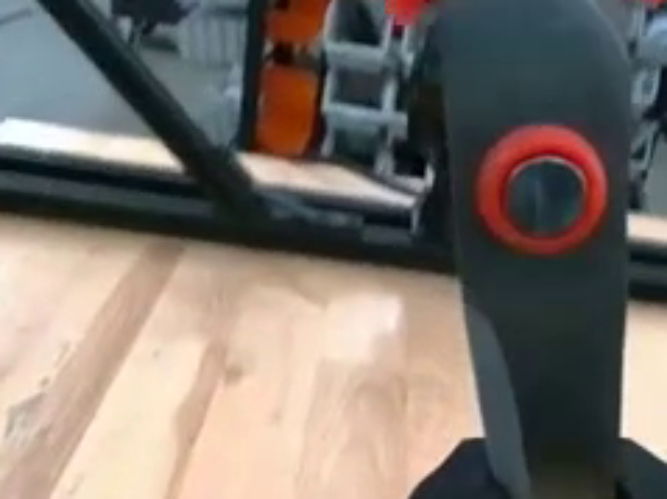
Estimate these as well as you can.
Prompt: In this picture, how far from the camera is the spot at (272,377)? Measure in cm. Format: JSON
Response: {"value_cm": 46.1}

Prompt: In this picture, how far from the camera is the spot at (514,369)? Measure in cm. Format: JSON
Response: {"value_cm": 7.9}

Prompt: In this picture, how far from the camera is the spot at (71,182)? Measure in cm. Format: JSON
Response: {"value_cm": 62.4}

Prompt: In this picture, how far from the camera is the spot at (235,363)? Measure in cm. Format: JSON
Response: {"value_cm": 46.9}

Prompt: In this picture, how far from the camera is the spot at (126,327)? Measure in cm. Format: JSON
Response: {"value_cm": 49.4}

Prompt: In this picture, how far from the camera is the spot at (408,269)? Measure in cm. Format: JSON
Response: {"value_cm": 60.1}

